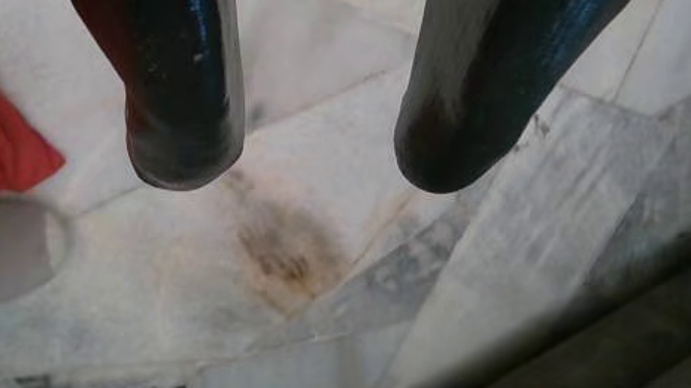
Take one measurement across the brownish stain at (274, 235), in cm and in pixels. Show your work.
Real size ≈ 9.3 cm
Endpoints: (245, 255), (309, 213)
Size in pixels = √((309 − 245)² + (255 − 213)²) = 77 px
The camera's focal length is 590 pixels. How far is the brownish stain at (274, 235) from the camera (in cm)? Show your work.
Depth = focal length × real size / size in pixels = 590 × 9.3 / 77 = 71.3 cm
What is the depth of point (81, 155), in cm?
59.9
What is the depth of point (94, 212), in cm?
62.6
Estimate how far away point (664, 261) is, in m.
1.004
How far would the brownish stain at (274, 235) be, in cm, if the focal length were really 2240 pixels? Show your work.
Depth = focal length × real size / size in pixels = 2240 × 9.3 / 77 = 270.5 cm
